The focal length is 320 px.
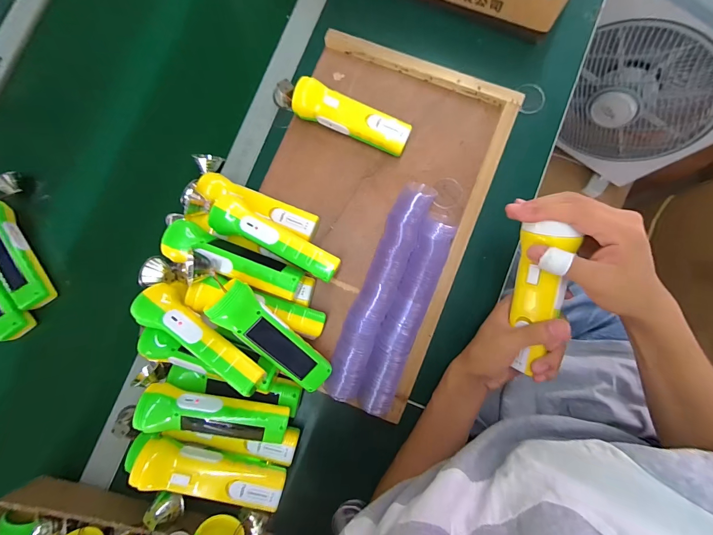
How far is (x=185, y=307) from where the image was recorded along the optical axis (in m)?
0.36

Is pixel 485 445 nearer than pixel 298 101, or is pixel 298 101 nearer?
pixel 485 445

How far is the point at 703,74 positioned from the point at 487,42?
0.39 metres

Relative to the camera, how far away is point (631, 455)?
232mm

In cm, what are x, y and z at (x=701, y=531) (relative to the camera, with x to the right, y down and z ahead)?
(20.5, 15.7, 18.9)

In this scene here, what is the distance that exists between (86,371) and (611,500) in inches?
28.47

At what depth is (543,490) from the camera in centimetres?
24.9

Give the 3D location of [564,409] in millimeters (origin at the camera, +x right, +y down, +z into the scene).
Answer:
(272, 186, 416)

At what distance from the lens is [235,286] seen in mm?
335

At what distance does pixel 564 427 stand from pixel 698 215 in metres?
0.75

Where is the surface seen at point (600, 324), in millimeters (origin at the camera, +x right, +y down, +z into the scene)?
(344, 80, 447)

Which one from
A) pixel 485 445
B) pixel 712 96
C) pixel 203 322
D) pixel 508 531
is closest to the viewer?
pixel 508 531

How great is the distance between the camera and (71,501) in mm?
415

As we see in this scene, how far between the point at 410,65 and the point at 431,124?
90 millimetres

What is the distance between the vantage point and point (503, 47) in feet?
1.60

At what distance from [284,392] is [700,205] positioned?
1.02 meters

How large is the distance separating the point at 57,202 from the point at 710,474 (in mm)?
799

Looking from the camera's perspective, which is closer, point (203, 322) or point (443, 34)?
point (203, 322)

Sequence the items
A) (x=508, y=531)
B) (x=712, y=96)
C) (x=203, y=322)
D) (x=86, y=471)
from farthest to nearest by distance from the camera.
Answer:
(x=712, y=96) > (x=86, y=471) > (x=203, y=322) > (x=508, y=531)

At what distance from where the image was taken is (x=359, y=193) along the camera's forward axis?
458 millimetres

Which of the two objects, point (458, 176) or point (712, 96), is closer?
point (458, 176)

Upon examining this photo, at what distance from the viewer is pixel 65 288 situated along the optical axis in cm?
47.5

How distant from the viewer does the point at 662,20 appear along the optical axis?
1.709 ft
